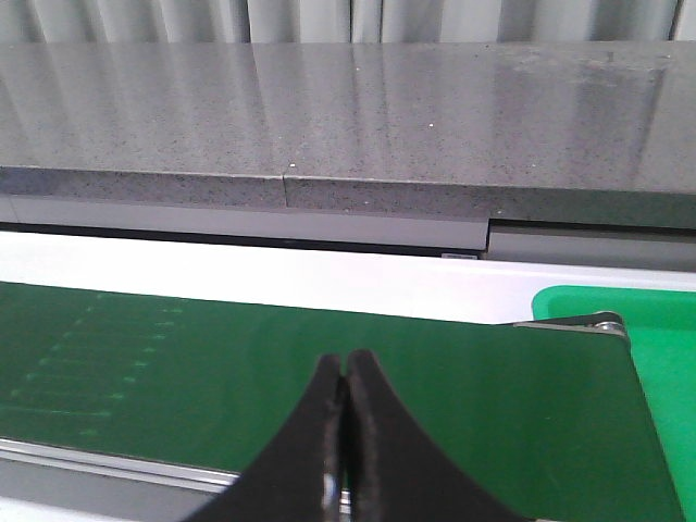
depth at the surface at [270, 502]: 63 millimetres.
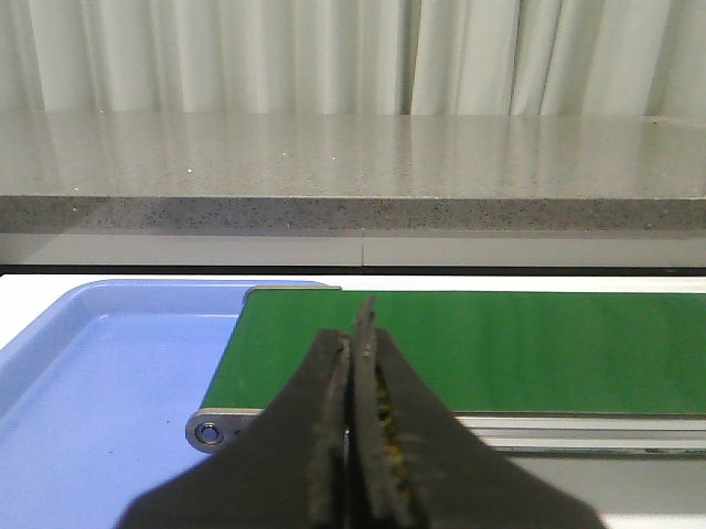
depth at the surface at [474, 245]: 630 millimetres.
